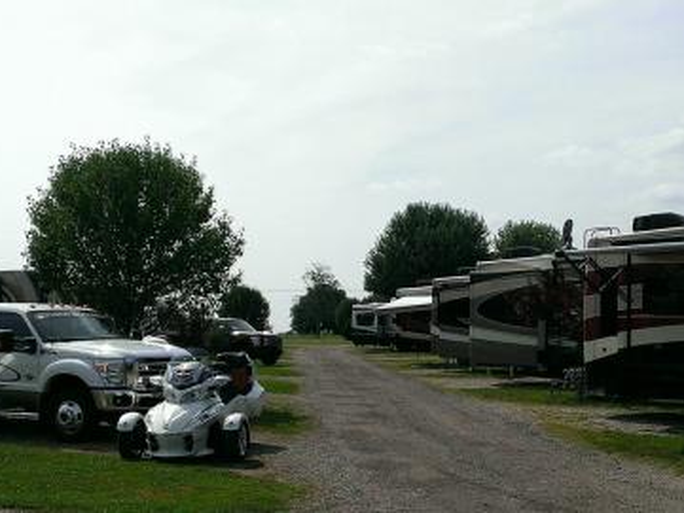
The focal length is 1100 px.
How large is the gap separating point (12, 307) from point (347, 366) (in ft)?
75.0

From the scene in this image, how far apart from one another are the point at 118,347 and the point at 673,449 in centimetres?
773

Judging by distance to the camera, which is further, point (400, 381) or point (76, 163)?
point (400, 381)

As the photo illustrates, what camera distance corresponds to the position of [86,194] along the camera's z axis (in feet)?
66.0

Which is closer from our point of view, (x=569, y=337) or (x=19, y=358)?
(x=19, y=358)

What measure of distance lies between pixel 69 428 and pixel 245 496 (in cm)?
530

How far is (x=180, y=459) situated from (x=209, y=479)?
69.3 inches

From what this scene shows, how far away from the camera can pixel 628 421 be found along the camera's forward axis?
725 inches

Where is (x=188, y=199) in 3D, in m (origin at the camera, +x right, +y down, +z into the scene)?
(-2.89, -1.07, 20.64)

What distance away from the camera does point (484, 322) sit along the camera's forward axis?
29.2m

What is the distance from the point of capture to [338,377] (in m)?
31.2

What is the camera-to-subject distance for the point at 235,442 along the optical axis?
13110 millimetres

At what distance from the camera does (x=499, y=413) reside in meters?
19.6

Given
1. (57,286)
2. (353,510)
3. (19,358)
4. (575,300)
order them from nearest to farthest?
1. (353,510)
2. (19,358)
3. (57,286)
4. (575,300)

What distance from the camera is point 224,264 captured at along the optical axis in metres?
21.2

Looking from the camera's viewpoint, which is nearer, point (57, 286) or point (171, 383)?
point (171, 383)

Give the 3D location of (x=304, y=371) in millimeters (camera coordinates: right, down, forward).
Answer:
(-1180, 3600, 34189)

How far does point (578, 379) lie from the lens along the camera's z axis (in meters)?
23.2

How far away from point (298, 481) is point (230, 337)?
24.4 m

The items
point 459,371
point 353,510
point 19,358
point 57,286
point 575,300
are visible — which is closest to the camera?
point 353,510

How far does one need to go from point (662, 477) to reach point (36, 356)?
8564 millimetres

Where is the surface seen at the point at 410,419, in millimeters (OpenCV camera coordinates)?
(1147, 2740, 18452)

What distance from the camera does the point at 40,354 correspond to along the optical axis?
608 inches
